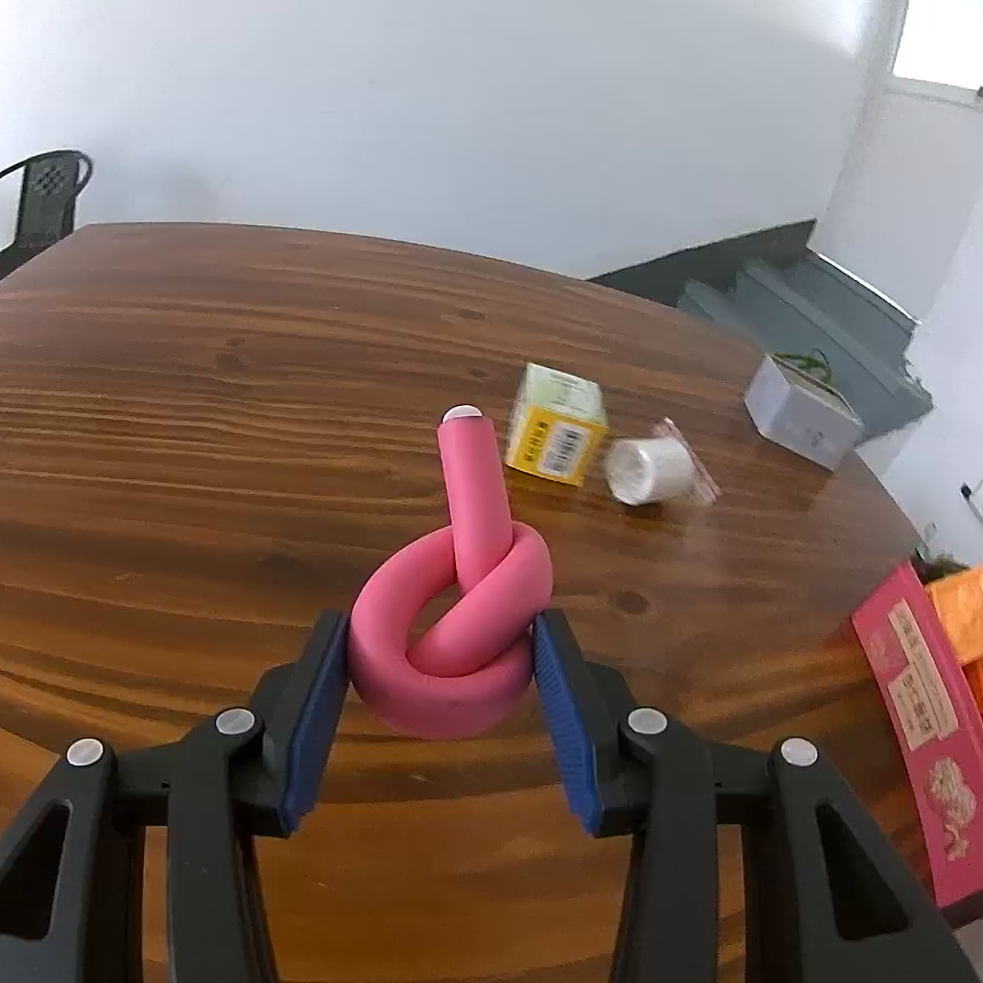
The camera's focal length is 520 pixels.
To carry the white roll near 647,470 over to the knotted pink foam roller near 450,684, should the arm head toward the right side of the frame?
no
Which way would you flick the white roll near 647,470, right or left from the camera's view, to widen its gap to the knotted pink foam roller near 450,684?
right
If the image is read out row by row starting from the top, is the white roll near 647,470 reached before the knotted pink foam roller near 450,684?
yes
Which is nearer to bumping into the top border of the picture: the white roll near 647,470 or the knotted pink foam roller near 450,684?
the white roll
